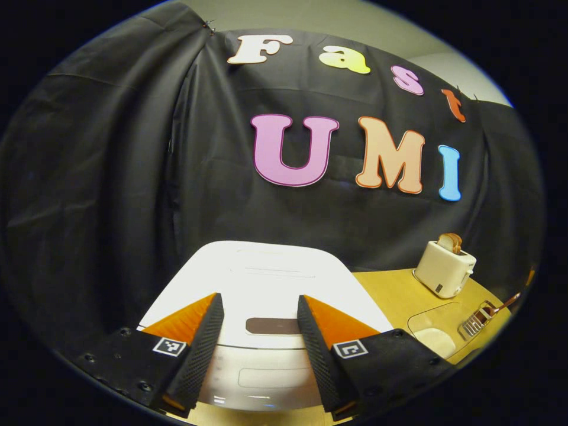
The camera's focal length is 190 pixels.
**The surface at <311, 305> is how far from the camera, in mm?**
124 mm.

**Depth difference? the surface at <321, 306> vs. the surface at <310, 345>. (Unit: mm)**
35 mm.

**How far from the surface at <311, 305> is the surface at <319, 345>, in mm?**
49 mm.

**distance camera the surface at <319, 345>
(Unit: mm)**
75 mm.

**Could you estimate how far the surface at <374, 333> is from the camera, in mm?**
79 mm.

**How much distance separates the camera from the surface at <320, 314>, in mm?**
110 mm.

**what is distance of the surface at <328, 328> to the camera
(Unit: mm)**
90 mm.

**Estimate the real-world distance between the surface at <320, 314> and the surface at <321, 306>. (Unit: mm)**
12 mm.

